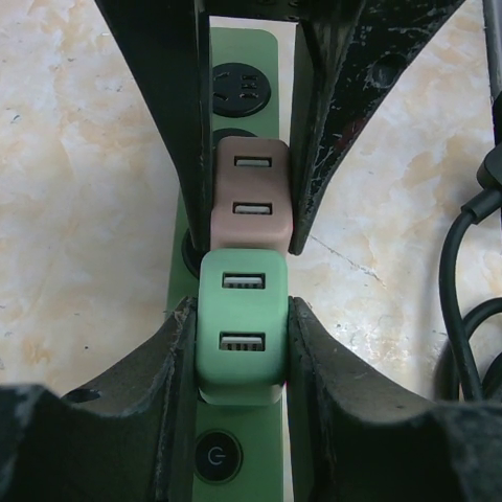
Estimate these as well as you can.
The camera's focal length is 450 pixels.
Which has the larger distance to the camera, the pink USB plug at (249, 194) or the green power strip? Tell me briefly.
Farther: the green power strip
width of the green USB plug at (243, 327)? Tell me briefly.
I'd say 24 mm.
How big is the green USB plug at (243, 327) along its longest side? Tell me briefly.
Looks like 45 mm.
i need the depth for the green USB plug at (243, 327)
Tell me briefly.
It's about 123 mm away.
